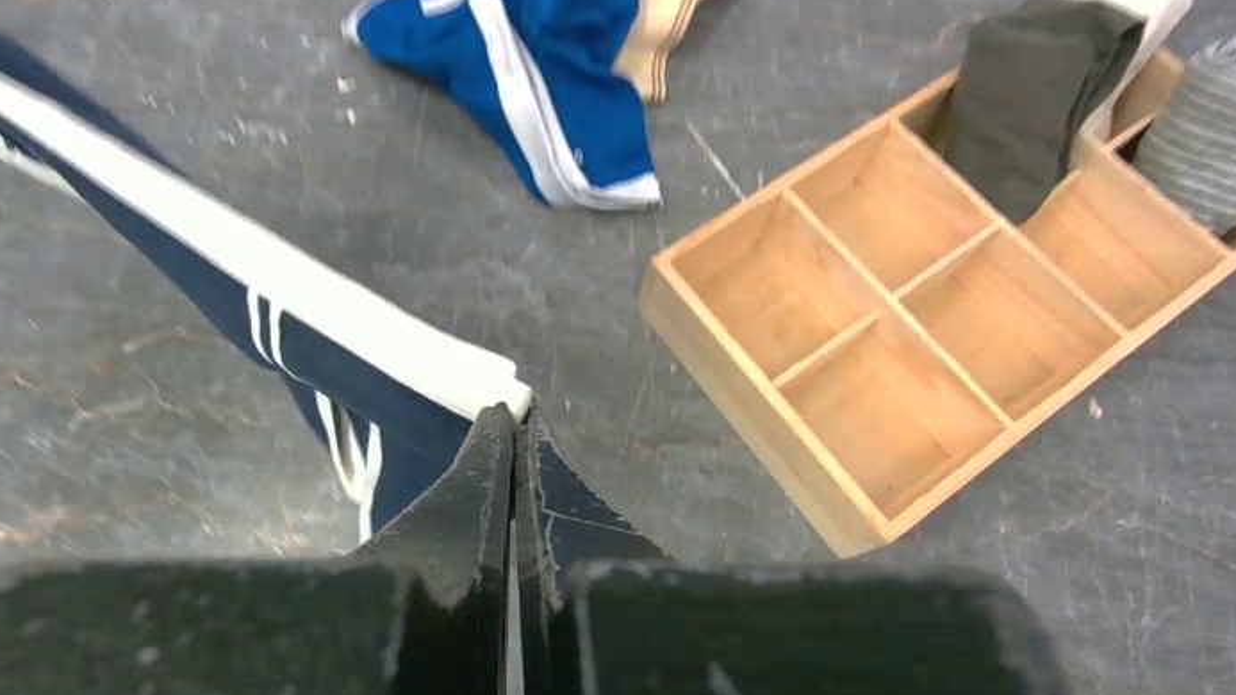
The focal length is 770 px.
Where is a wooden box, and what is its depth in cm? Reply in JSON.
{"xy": [887, 328], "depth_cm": 36.1}
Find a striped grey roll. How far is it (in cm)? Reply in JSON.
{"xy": [1213, 141], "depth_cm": 36.2}
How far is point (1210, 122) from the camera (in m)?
0.361
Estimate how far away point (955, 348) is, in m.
0.394
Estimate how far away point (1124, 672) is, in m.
0.339
